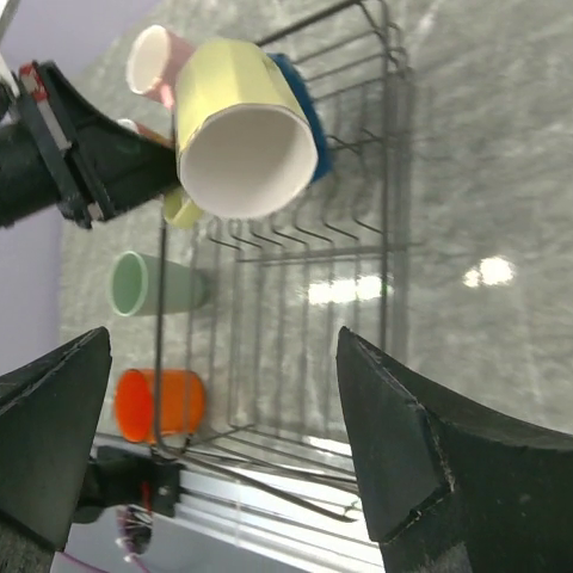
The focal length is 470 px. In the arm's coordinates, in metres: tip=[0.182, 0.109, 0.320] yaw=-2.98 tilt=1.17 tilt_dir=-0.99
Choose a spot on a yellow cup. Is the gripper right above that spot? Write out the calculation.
Yellow cup: pixel (245, 146)
Going straight down, the gripper lands at: (510, 343)
Gap right in the picture ≈ -0.068 m
Gap up in the picture ≈ 0.112 m
Picture right, in the arm's axes = (cos(yaw), sin(yaw)) = (cos(-2.98), sin(-2.98)) = (-0.987, -0.161)
Picture up, in the arm's axes = (-sin(yaw), cos(yaw)) = (0.161, -0.987)
Move = gap right * picture right + gap up * picture up = -0.068 * (-0.987, -0.161) + 0.112 * (0.161, -0.987) = (0.085, -0.100) m
New position = tip + move = (0.182, 0.109) + (0.085, -0.100) = (0.267, 0.009) m
Distance to move = sqrt(0.085^2 + (-0.100)^2) = 0.131 m
Lined up (within 0.02 m)? 0.131 >= 0.02, so no
